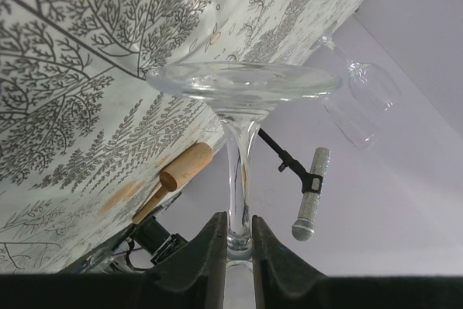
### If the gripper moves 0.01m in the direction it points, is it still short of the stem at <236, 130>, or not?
yes

